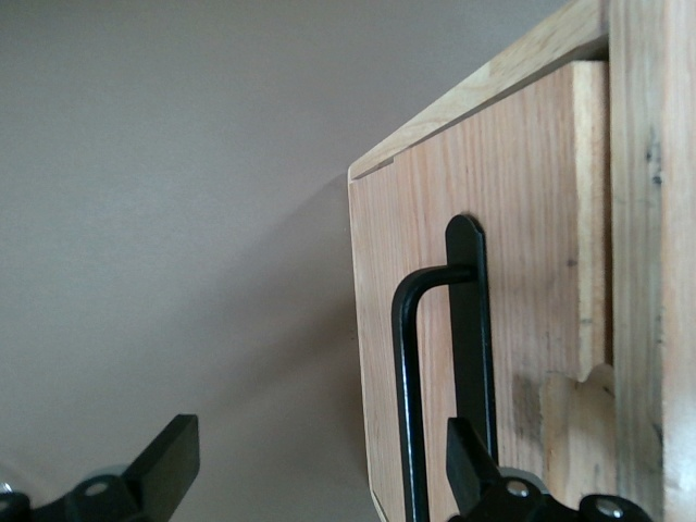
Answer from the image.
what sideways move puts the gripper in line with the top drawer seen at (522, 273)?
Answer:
right 68mm
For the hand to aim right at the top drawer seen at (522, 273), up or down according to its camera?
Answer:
up
